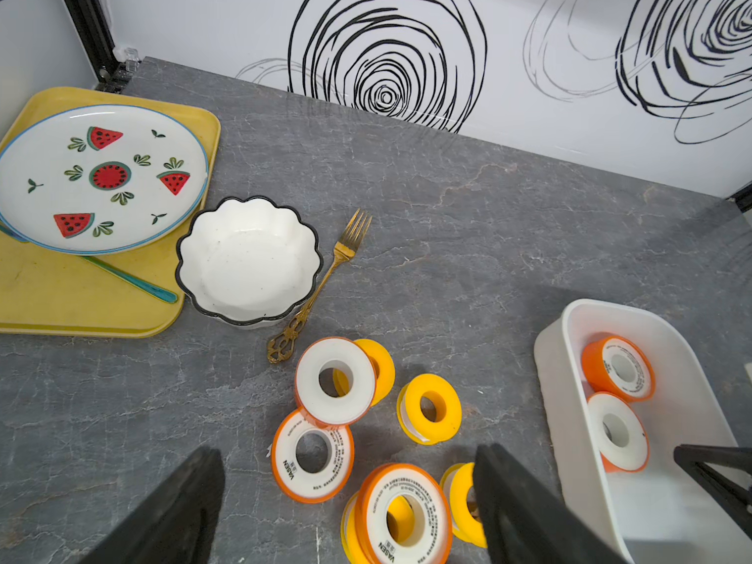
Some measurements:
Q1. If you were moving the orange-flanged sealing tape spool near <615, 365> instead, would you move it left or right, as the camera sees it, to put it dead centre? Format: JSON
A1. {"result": "left"}

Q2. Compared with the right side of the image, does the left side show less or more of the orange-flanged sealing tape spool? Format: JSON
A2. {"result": "less"}

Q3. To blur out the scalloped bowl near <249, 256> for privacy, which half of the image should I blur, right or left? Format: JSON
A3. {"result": "left"}

